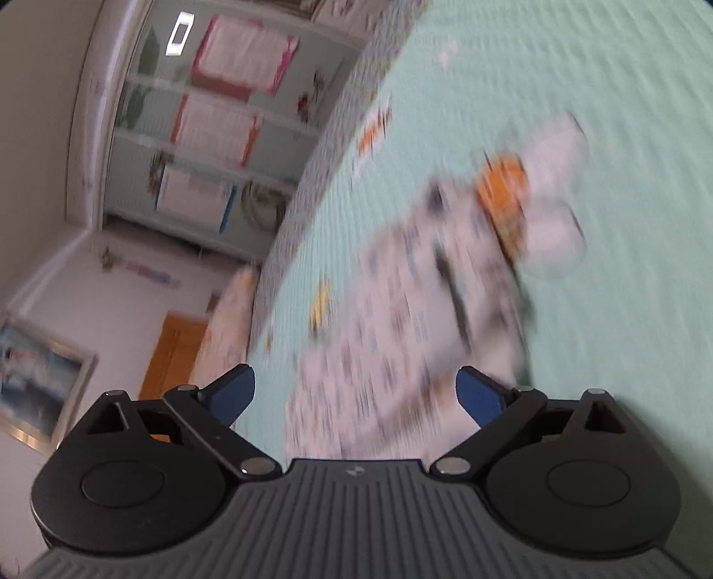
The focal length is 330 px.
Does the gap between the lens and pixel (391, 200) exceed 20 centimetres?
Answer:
yep
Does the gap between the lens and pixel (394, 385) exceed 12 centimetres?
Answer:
yep
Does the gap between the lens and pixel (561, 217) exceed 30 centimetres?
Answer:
nope
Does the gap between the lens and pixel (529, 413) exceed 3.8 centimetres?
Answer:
yep
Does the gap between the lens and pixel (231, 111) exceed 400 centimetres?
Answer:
nope
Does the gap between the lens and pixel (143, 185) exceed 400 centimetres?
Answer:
nope
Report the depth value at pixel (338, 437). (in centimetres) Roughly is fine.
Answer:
29 centimetres
